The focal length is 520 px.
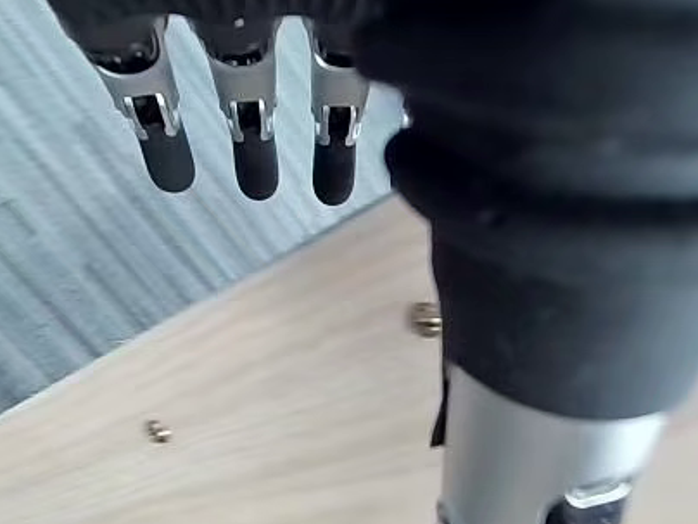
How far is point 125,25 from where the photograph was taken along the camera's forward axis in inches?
4.29

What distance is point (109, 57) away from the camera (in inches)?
5.20

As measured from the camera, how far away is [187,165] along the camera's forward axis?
19.3 cm

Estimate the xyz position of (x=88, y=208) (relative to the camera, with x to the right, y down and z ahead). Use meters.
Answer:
(-0.496, -0.103, 0.976)

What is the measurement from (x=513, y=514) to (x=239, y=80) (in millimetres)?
152

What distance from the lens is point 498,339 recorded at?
54mm

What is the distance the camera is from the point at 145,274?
3.374 feet

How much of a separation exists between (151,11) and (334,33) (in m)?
0.062

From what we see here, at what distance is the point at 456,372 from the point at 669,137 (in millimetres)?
32

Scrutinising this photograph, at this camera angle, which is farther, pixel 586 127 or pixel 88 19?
pixel 88 19

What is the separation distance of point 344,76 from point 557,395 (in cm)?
12.8

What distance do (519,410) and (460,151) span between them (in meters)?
0.027

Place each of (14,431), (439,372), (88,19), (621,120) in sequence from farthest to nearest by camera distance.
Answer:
(14,431), (439,372), (88,19), (621,120)

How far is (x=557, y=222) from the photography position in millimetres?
47

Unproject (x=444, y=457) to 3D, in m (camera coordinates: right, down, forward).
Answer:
(0.013, 0.026, 0.071)

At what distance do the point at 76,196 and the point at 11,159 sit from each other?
121 mm

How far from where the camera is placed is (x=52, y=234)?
88.7cm

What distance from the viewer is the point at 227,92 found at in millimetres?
180

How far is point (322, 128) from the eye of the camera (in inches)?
7.20

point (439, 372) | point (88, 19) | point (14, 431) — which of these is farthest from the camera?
point (14, 431)

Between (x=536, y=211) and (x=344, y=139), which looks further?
(x=344, y=139)

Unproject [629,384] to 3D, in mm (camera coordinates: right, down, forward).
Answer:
(26, 12, 51)

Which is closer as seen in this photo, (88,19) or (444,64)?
(444,64)
